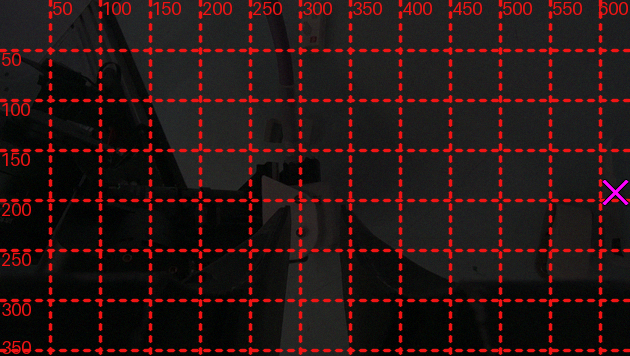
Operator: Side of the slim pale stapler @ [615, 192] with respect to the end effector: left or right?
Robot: Right.
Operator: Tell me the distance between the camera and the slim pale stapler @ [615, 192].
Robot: 0.260 m.
